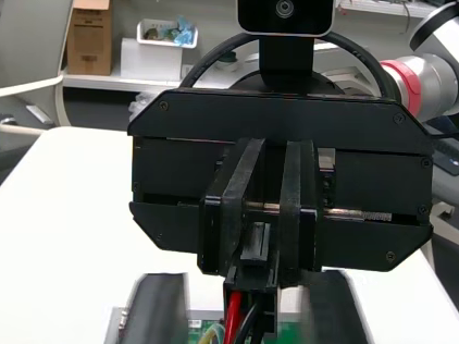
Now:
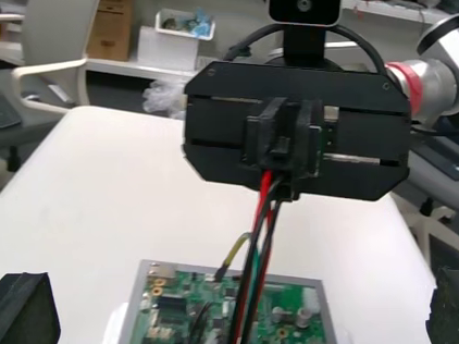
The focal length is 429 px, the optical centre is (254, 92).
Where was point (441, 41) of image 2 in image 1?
[436, 34]
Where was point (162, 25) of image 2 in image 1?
[144, 36]
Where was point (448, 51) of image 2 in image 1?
[445, 44]
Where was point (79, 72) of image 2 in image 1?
[56, 90]
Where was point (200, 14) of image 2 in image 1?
[182, 22]
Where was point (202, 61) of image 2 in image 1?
[188, 70]
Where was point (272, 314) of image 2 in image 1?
out of view
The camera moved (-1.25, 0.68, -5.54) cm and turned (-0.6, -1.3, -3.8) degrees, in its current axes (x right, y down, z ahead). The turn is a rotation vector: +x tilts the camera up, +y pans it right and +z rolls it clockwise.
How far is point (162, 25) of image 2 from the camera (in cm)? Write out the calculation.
In image 1: (144, 36)
Lens distortion: small
Without the rotation = (144, 36) rotated by (0.6, 1.3, 3.8) degrees = (158, 25)
Parallax in x = 158 − 162 = -4 px, too small to triangulate
Estimated depth ≈ 269.3 cm
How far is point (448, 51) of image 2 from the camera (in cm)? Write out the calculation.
In image 1: (445, 44)
Lens distortion: small
Without the rotation = (445, 44) rotated by (0.6, 1.3, 3.8) degrees = (460, 52)
Parallax in x = 460 − 448 = 12 px
Pixels from centre = 460 − 254 = 206 px
Depth = (focal length × move right − pixels from centre × move ahead) ÷ parallax = (429 × (-1.25) − 206 × (-5.54)) ÷ 12 = (-536.25 − (-1141.24)) ÷ 12 = 604.99 ÷ 12 = 50.4 cm
